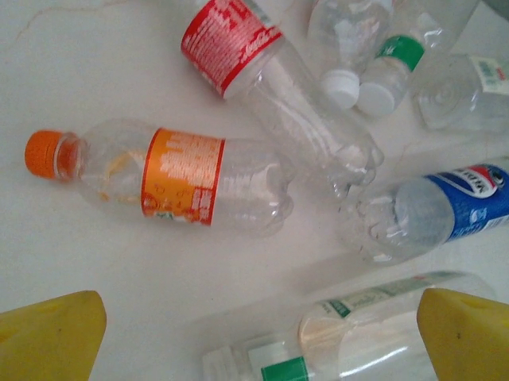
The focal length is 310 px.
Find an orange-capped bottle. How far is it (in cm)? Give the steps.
Location: (182, 174)
Edge pixels: (24, 152), (286, 190)
Apparent size = sqrt((286 - 24)**2 + (190 - 152)**2) = 265 px
Real size ~ 15.2 cm
Distance from the camera = focal length * real size / apparent size = 310 * 15.2 / 265 = 17.8 cm
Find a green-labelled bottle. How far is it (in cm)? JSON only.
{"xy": [358, 345], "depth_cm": 19.3}
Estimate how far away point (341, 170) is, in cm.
21.8
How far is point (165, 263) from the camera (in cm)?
21.6
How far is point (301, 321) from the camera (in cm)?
21.0
